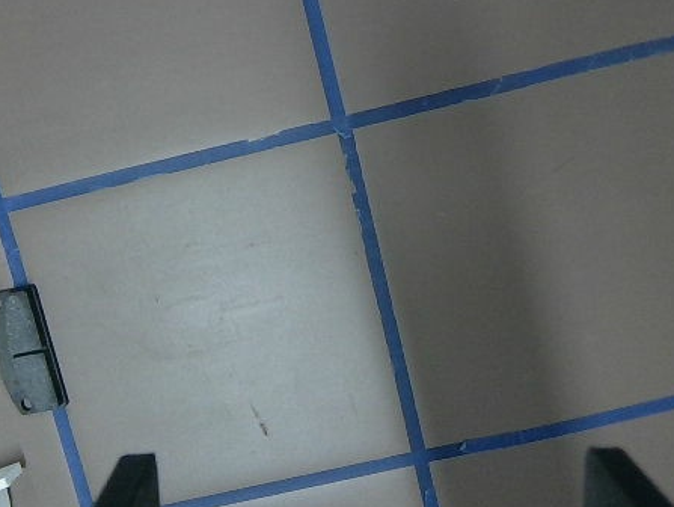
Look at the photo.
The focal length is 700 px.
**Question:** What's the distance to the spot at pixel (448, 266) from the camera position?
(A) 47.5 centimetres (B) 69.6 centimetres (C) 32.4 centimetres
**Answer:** (A) 47.5 centimetres

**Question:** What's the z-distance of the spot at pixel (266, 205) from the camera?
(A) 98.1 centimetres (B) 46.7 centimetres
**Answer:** (B) 46.7 centimetres

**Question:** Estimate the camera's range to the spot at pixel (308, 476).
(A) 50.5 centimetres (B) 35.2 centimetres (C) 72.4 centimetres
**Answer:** (A) 50.5 centimetres

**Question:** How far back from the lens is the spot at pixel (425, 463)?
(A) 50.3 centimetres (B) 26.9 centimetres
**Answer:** (A) 50.3 centimetres

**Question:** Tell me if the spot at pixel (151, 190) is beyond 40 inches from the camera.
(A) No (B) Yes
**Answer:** (A) No

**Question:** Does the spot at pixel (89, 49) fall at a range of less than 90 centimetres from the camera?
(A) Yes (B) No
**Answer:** (A) Yes

